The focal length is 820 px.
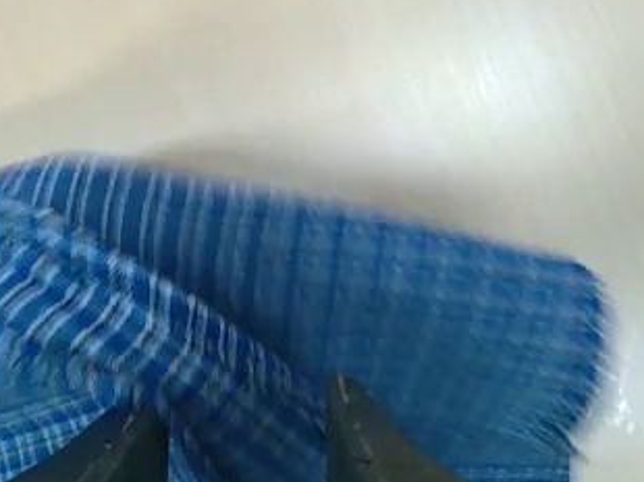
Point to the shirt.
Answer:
(231, 291)

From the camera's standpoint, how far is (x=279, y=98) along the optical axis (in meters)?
0.242

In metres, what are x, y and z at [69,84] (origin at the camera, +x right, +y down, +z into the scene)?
(-0.076, -0.047, 0.245)

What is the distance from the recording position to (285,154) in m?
0.243

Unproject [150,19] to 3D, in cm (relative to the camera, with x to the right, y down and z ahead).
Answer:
(-5.1, -6.5, 24.3)

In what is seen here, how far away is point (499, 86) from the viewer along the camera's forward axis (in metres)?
0.240

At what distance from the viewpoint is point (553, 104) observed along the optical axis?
24.0 centimetres

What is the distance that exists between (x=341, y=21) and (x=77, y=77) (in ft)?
0.261

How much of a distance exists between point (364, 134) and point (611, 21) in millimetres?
75

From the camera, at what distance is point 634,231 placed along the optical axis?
0.791ft

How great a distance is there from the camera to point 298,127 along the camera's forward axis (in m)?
0.243

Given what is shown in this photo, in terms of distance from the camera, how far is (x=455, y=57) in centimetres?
24.0

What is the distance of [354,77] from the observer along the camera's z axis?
241 millimetres

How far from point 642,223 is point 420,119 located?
7.0cm

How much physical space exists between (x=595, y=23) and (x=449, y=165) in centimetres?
5.6
